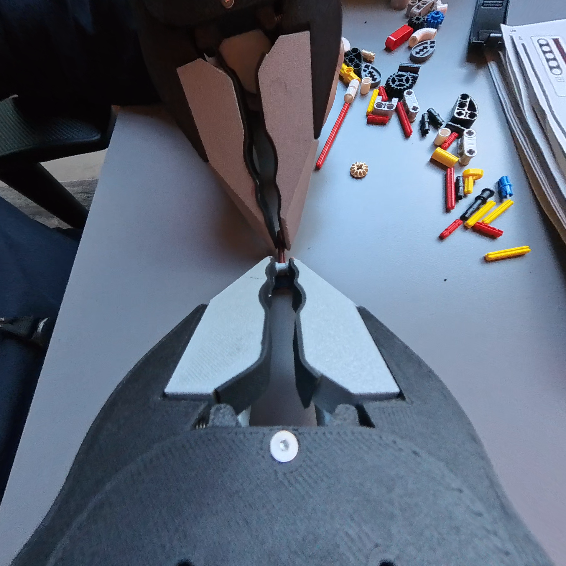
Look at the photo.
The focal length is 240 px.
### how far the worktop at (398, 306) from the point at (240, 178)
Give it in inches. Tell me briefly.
Approximately 4.7 in.

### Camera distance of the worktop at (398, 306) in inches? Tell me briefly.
About 5.7 in.

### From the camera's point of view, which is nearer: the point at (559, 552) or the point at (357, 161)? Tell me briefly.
The point at (559, 552).

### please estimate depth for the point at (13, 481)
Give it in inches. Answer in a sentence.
The camera is 5.7 in from the point at (13, 481).

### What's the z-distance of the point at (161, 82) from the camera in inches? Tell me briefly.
4.6 in from the camera.

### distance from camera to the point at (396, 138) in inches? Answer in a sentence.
The point at (396, 138) sits about 7.1 in away.

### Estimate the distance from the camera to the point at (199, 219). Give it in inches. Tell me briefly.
Roughly 7.2 in.

